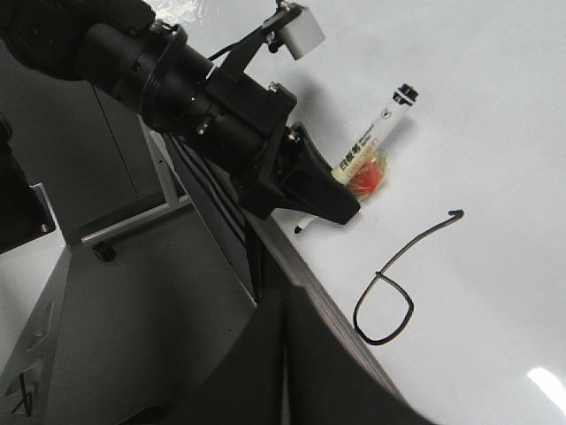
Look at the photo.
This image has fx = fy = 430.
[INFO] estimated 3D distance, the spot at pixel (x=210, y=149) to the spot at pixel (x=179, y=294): 42.8 inches
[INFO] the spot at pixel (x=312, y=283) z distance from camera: 13.5 inches
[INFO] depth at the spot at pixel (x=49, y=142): 42.0 inches
